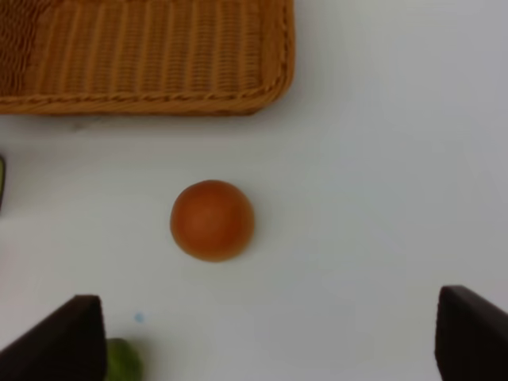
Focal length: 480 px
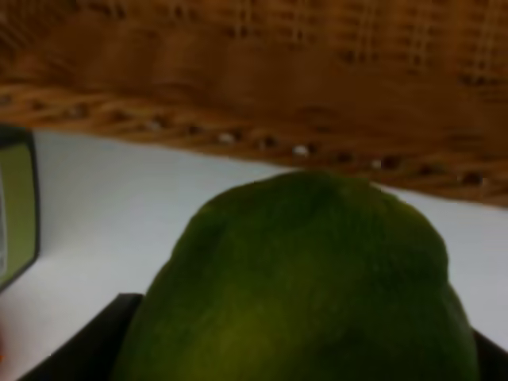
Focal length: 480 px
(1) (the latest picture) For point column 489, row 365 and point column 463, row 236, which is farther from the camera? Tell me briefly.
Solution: Point column 463, row 236, by depth.
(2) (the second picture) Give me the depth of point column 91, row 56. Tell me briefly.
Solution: Around 17.6 cm.
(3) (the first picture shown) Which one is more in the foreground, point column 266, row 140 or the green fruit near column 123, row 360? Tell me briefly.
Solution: Closer: the green fruit near column 123, row 360
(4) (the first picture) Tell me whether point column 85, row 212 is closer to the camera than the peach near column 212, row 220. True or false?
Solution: false
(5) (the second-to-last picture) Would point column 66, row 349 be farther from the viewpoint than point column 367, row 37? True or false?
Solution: false
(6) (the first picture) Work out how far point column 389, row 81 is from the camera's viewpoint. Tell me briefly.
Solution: Close to 44.7 cm.
